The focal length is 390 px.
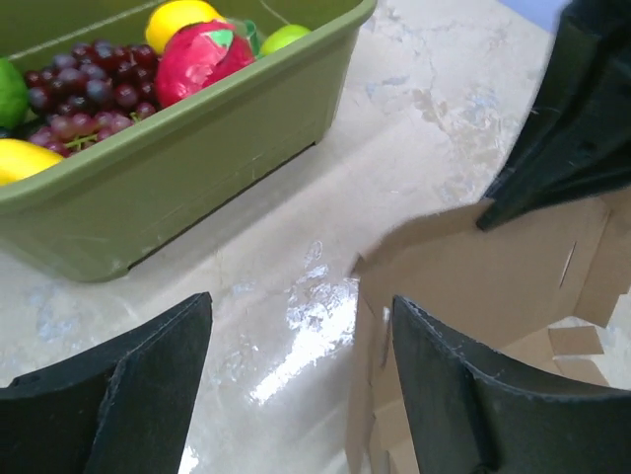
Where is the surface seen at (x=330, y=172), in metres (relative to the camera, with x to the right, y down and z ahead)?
(0.010, -0.075, 0.425)

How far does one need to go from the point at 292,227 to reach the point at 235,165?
0.290 ft

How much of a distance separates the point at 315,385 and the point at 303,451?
0.164ft

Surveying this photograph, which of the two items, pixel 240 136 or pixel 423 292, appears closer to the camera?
pixel 423 292

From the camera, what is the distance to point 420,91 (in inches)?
19.71

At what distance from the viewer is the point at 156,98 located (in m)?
0.383

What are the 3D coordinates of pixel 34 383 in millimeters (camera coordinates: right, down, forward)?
(-52, 26, 68)

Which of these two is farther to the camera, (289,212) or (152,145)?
(289,212)

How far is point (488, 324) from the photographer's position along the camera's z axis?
0.996ft

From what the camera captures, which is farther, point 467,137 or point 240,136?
point 467,137

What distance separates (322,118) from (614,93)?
276mm

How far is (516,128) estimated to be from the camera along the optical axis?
0.486 m

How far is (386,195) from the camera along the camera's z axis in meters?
0.418

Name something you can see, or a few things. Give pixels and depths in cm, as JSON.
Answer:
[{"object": "box", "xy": [493, 280], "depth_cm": 27.2}]

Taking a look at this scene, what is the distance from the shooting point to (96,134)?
35.1 centimetres

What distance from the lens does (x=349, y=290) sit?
363mm

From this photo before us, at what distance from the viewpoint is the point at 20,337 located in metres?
0.315

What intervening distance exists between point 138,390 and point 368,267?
129 mm
